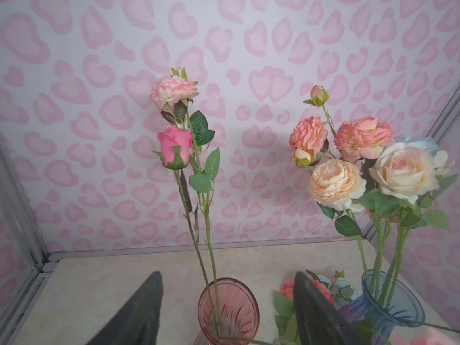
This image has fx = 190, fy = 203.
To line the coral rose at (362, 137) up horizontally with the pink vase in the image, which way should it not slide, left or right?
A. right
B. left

A.

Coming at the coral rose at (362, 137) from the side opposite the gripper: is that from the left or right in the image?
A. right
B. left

A.

